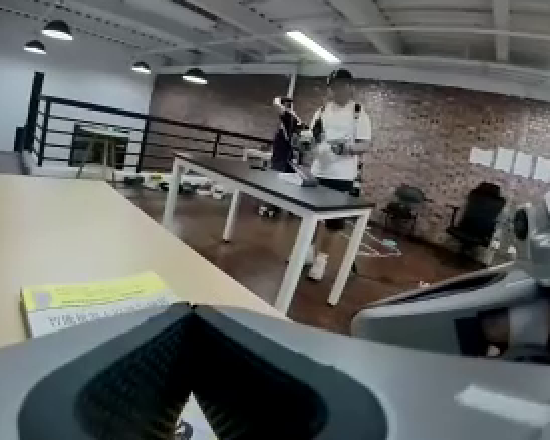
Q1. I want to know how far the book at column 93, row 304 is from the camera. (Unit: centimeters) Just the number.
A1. 31.4

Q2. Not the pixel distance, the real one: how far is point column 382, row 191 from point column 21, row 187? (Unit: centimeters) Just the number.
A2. 496.6

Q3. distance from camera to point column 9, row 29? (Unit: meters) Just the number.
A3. 3.255

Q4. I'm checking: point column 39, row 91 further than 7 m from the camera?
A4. nope

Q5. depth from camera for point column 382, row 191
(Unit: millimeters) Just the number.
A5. 4941

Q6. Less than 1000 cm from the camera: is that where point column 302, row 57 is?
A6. yep

